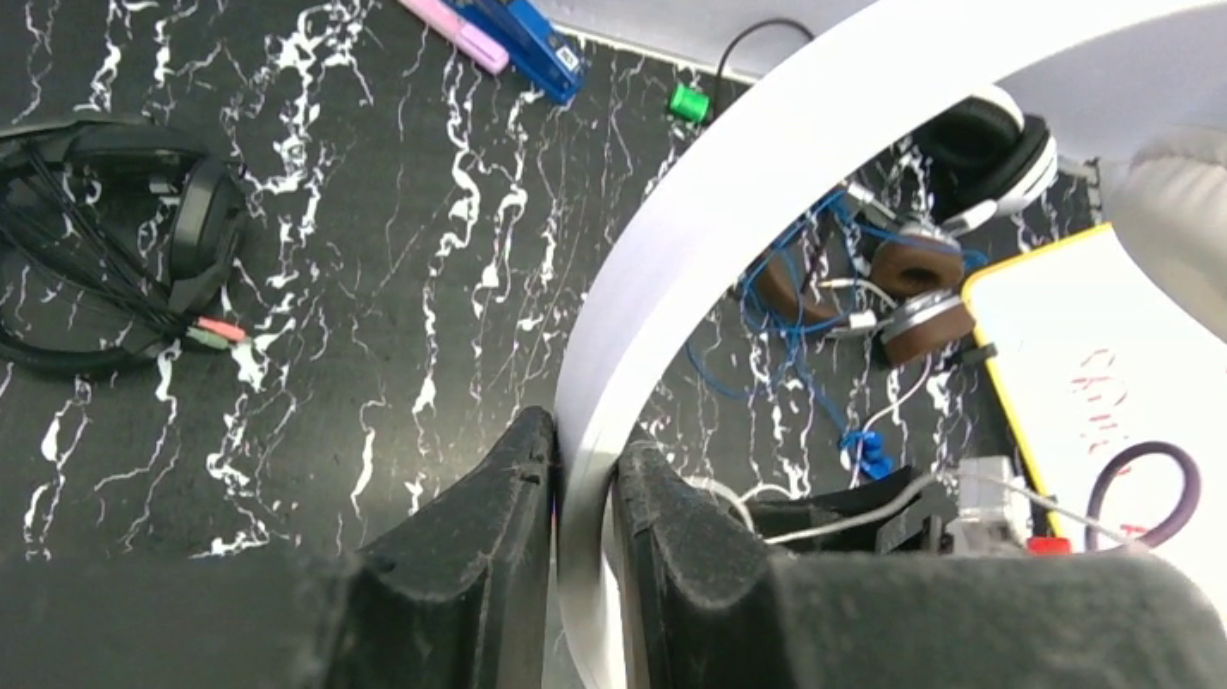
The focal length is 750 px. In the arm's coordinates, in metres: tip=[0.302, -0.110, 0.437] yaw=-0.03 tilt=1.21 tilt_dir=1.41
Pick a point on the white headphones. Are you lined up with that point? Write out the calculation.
White headphones: at (1220, 207)
Going straight down, the gripper lands at: (392, 536)
Gap right in the image ≈ 0.080 m
Gap up in the image ≈ 0.026 m
Image right, in the arm's axes = (cos(yaw), sin(yaw)) = (cos(-0.03), sin(-0.03)) = (1.000, -0.030)
Image up, in the arm's axes = (-sin(yaw), cos(yaw)) = (0.030, 1.000)
Move = gap right × image right + gap up × image up = 0.080 × (1.000, -0.030) + 0.026 × (0.030, 1.000) = (0.081, 0.024) m
New position = tip + move = (0.302, -0.110) + (0.081, 0.024) = (0.383, -0.086) m
Distance to move = √(0.081² + 0.024²) = 0.084 m
Lined up (within 0.02 m)? 0.084 ≥ 0.02, so no
